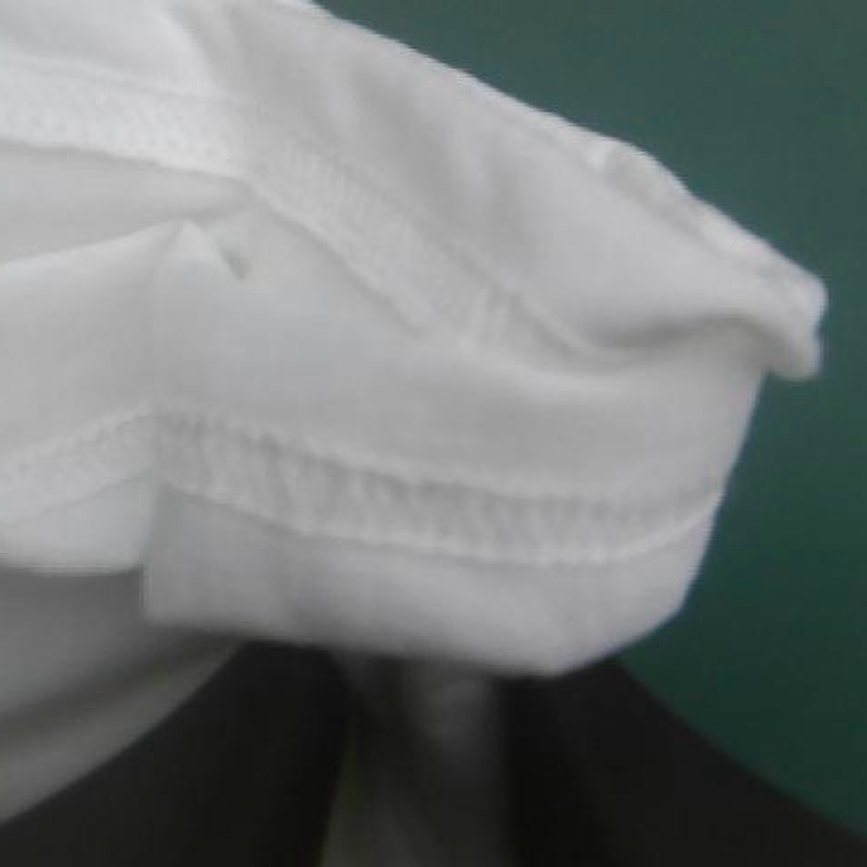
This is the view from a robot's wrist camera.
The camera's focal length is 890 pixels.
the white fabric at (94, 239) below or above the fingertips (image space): above
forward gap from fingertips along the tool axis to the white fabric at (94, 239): 3.0 cm
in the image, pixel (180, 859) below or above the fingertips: below
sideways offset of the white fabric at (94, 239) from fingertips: left: 4.9 cm
